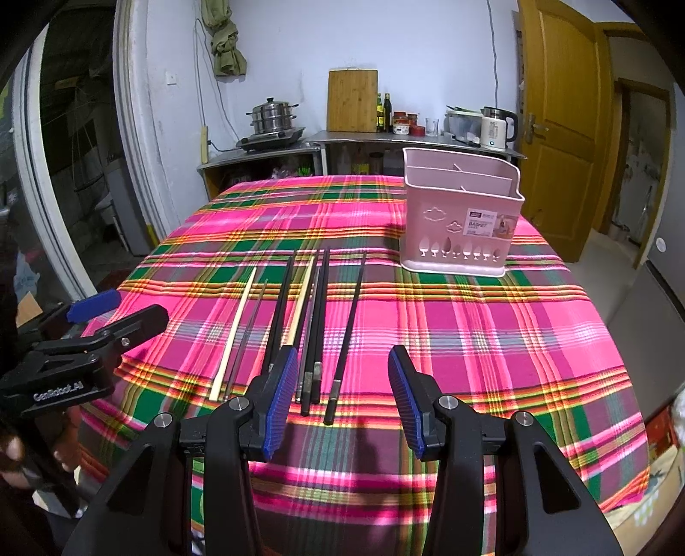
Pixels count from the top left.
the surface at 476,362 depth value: 21.5 centimeters.
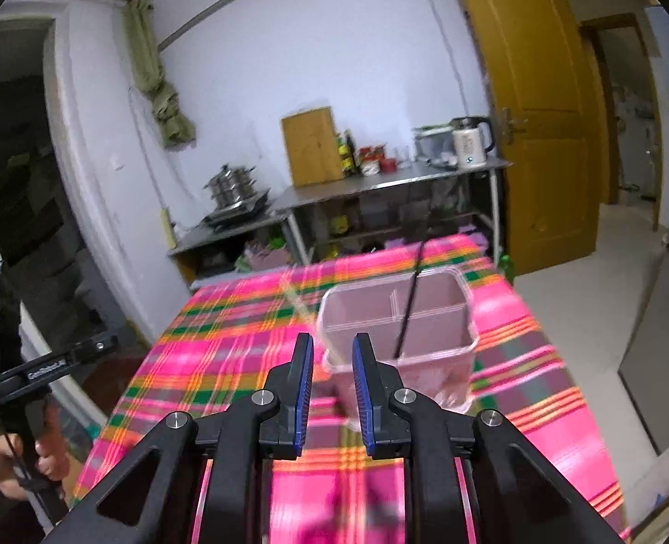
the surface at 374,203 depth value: 159.5 centimeters.
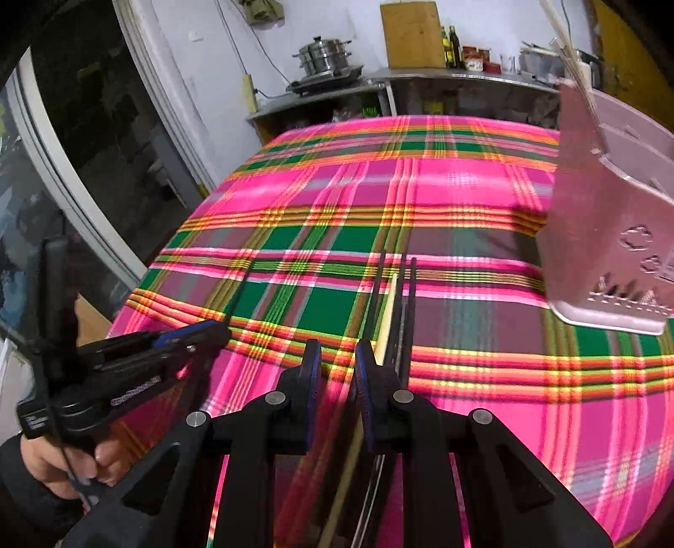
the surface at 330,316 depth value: 18.5 centimeters.
